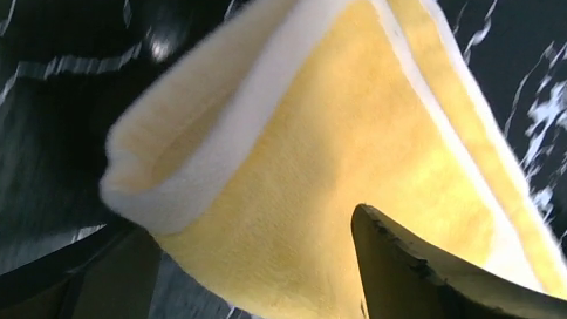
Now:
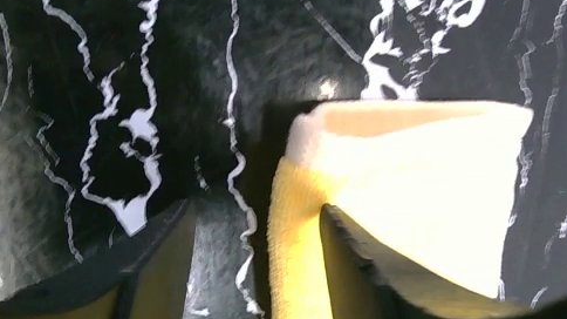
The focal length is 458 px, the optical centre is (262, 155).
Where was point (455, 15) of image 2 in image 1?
out of view
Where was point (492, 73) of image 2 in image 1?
out of view
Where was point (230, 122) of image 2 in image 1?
out of view
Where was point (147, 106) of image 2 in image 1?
out of view
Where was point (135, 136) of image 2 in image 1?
out of view
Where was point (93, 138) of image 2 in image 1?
out of view
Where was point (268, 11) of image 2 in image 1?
out of view
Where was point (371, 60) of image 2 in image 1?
out of view
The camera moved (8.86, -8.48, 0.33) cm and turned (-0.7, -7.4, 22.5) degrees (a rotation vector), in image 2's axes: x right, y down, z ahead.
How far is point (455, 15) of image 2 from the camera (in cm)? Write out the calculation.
Match in image 1: out of view, so can't triangulate
Depth ≈ 17.8 cm
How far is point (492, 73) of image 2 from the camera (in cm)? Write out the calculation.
Match in image 1: out of view, so can't triangulate
Depth ≈ 19.4 cm
